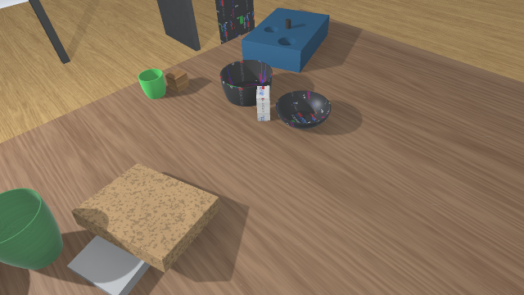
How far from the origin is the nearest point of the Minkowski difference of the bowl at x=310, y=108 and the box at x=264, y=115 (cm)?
About 1.0 cm.
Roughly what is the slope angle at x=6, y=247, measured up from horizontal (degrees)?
About 87°.
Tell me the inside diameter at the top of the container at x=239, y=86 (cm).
About 9.6 cm.
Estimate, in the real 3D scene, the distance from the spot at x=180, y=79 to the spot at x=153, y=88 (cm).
About 5.7 cm.
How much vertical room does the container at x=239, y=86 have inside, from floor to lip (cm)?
About 4.4 cm.
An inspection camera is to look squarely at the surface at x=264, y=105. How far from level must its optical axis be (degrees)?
About 0°.
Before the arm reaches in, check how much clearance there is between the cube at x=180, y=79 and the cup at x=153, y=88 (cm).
About 0.6 cm.
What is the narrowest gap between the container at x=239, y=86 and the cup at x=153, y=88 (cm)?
About 11.4 cm.
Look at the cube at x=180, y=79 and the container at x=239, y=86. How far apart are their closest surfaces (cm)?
About 7.9 cm.
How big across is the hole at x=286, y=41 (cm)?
About 3.9 cm.
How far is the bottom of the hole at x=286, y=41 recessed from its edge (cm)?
About 1.5 cm.
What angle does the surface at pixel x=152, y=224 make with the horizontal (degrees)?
About 10°.
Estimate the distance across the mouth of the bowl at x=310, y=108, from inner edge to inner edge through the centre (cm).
About 9.1 cm.
